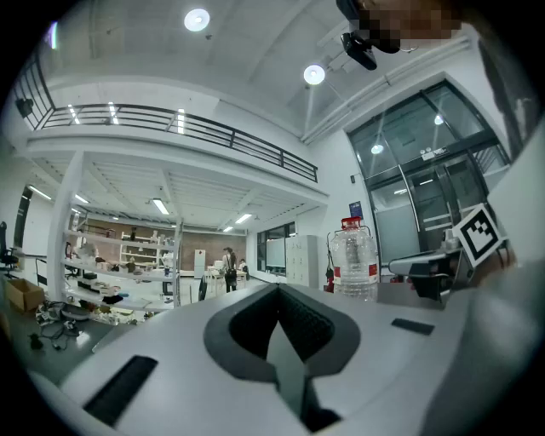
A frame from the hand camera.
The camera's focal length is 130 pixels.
<question>Please determine how far apart point 225,181 and point 374,176 are. Report lengths in m. No need to be exact. Reply in plain English.</question>
<answer>Point 225,181 and point 374,176 are 3.3 meters apart.</answer>
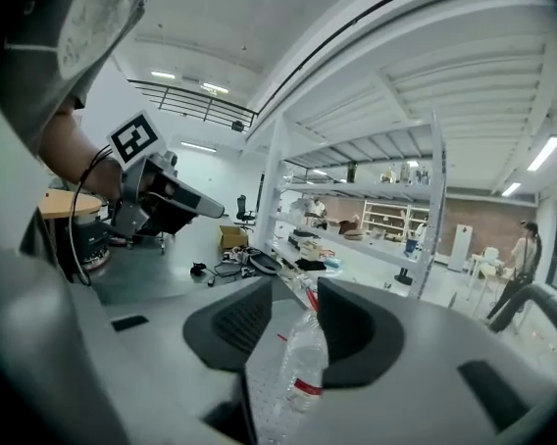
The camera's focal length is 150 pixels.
<question>Please determine how far apart point 371,81 and point 370,277 are. Report lengths in m. No need to be exact. Reply in plain English.</question>
<answer>Point 371,81 and point 370,277 are 2.3 meters apart.</answer>
